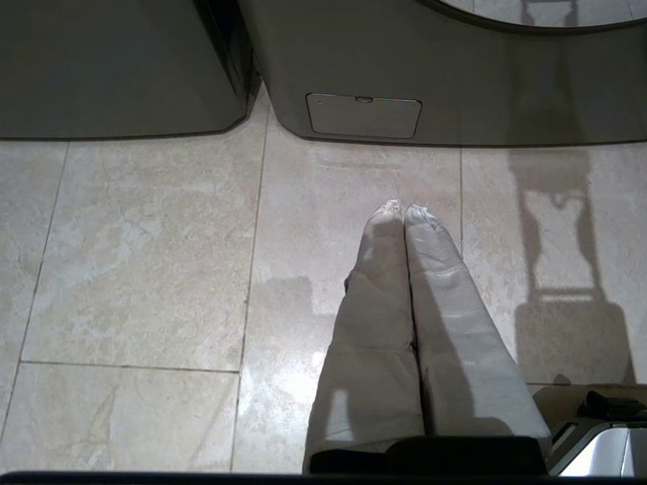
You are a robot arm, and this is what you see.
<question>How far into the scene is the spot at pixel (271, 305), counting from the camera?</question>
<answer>0.699 meters.</answer>
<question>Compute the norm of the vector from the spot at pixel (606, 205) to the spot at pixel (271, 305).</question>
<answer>0.577 meters.</answer>
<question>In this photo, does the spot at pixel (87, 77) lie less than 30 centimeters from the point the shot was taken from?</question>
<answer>Nope.</answer>
